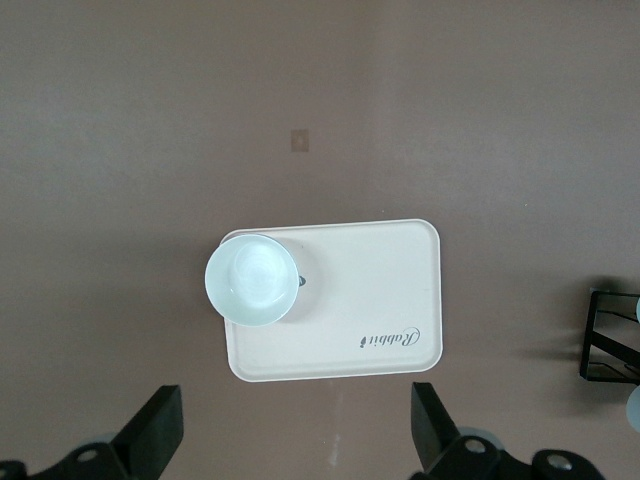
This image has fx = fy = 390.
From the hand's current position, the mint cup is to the left.
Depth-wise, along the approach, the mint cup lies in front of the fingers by 14.4 inches.
